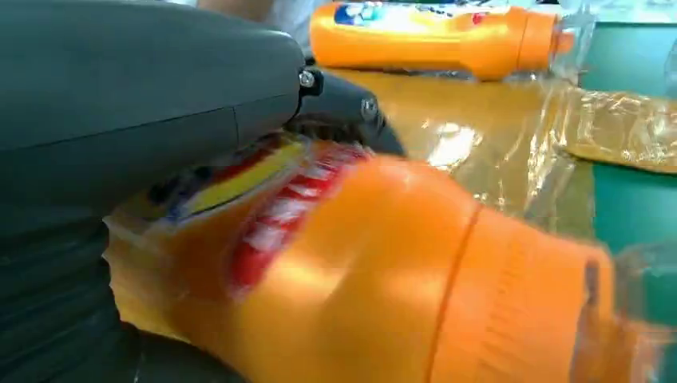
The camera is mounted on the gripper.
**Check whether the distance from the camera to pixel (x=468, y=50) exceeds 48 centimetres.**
no

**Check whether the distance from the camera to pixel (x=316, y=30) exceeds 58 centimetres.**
no

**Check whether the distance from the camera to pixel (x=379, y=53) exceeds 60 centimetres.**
no

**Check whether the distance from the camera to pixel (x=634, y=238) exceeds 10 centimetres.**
yes

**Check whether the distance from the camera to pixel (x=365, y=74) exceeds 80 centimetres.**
no

